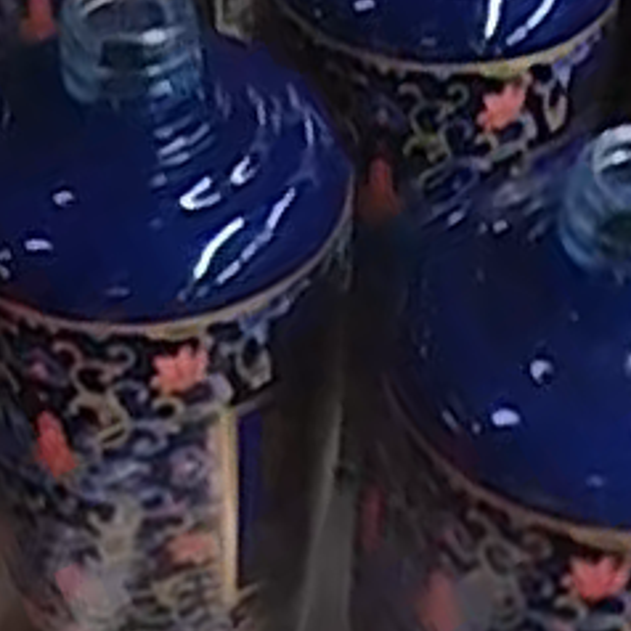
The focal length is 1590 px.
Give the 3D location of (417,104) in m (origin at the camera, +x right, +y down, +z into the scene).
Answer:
(0.022, -0.046, 0.343)

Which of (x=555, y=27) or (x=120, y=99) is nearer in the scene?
(x=120, y=99)

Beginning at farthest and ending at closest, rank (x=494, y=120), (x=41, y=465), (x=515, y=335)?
(x=494, y=120), (x=41, y=465), (x=515, y=335)

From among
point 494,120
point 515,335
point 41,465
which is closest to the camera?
point 515,335

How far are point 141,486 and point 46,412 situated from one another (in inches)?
1.02

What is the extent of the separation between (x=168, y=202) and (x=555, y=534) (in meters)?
0.09

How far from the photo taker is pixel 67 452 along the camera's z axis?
30.8cm

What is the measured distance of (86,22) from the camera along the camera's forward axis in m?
0.28

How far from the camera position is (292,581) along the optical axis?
0.36 metres

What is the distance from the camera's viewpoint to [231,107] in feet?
0.96

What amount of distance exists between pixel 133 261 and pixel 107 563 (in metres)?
0.07

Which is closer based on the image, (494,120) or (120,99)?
(120,99)

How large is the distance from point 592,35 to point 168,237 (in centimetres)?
11.5

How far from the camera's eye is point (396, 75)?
0.34 metres

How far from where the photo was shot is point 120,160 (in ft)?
0.95

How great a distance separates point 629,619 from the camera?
10.66 inches

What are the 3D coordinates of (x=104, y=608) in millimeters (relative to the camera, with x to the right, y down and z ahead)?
(-46, 64, 348)

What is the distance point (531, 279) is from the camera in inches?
10.88

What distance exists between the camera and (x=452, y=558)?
0.905 ft

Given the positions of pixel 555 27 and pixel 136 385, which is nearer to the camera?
pixel 136 385

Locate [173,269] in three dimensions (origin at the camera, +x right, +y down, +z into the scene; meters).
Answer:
(-0.026, -0.009, 0.293)

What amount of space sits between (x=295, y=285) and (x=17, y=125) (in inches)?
2.48
